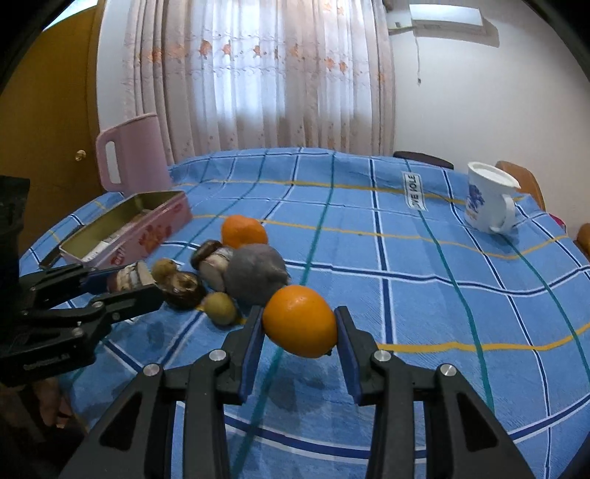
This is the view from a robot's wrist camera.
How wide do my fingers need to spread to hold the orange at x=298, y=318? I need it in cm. 3.9cm
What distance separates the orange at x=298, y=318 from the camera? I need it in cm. 10.0cm
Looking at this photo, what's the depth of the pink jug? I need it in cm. 38.6cm
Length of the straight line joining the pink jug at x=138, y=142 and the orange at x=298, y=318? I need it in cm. 55.3cm
